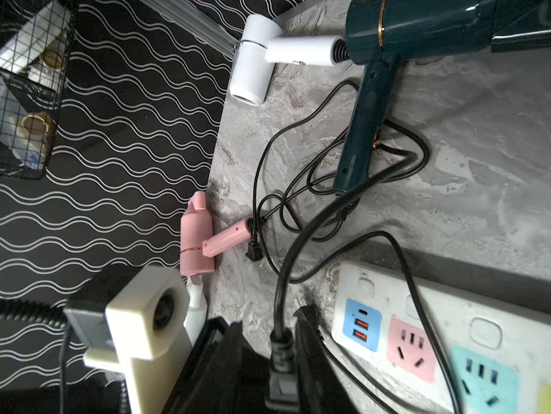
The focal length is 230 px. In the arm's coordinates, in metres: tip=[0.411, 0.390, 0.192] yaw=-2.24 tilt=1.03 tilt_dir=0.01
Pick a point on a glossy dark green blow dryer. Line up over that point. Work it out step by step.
Glossy dark green blow dryer: at (415, 28)
Going straight down, the gripper lands at: (406, 304)
Error right in the picture ≈ 0.044 m
Error up in the picture ≈ 0.221 m
Picture right, in the arm's axes = (cos(yaw), sin(yaw)) = (cos(-2.24), sin(-2.24)) = (-0.620, -0.784)
Picture up, in the arm's axes = (-sin(yaw), cos(yaw)) = (0.784, -0.620)
Move = error right × picture right + error up × picture up = 0.044 × (-0.620, -0.784) + 0.221 × (0.784, -0.620) = (0.146, -0.172) m
Target = tip + move = (0.411, 0.390) + (0.146, -0.172) = (0.557, 0.218) m
Distance to move = √(0.146² + (-0.172)²) = 0.226 m
Lined up before moving (within 0.02 m)? 0.226 ≥ 0.02, so no
